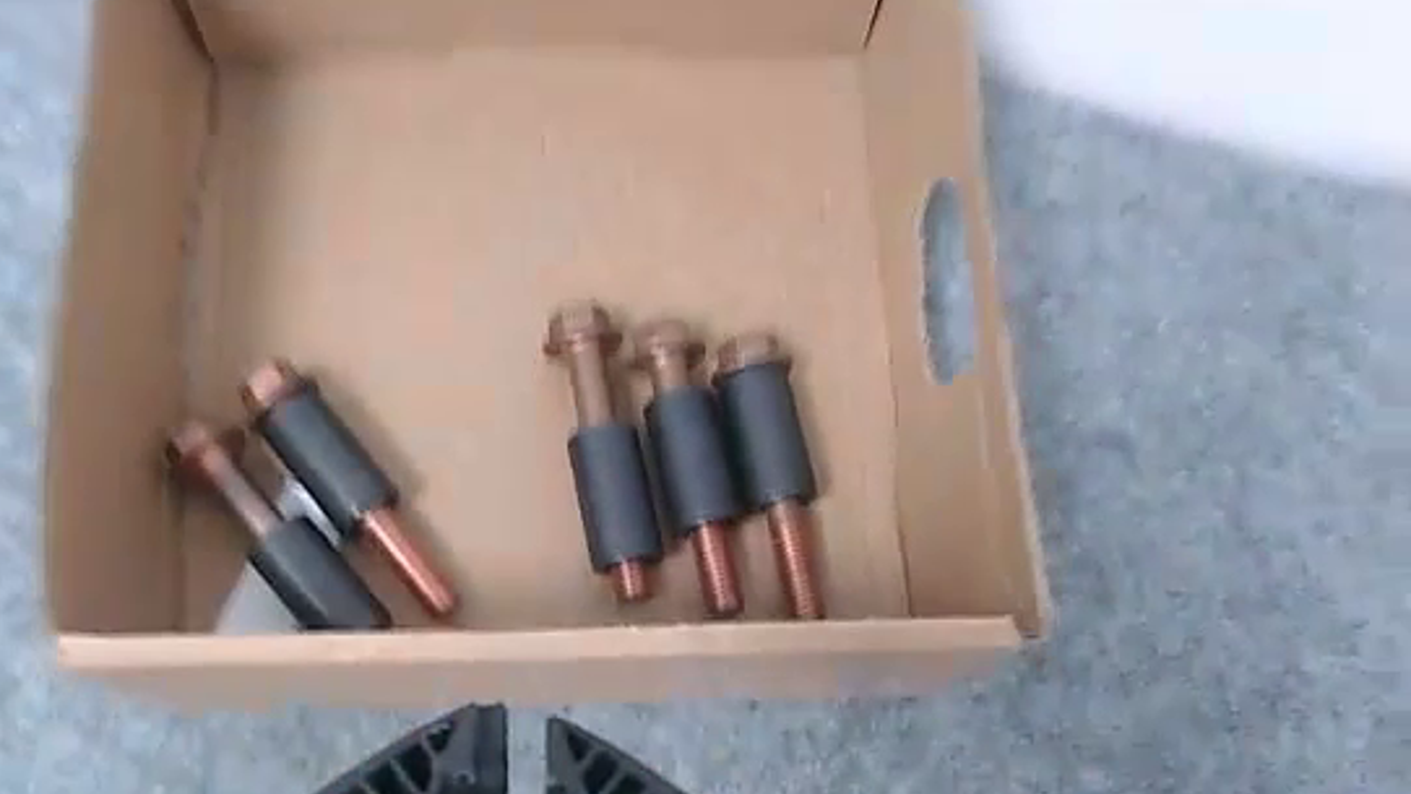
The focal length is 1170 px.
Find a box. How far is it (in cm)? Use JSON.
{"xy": [373, 141], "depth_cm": 32.3}
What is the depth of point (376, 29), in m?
0.320
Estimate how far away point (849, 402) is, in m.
0.307
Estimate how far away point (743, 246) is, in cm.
31.8
